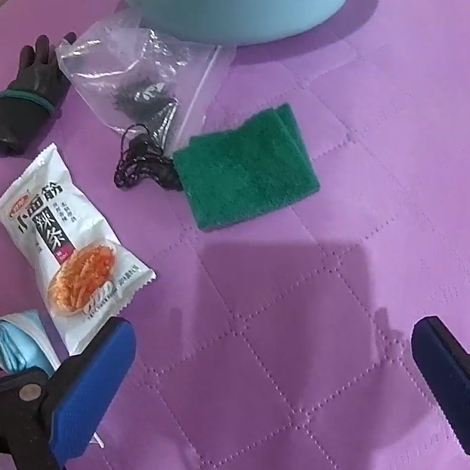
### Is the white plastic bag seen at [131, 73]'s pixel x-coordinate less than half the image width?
yes

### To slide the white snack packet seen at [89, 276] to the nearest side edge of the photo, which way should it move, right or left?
left

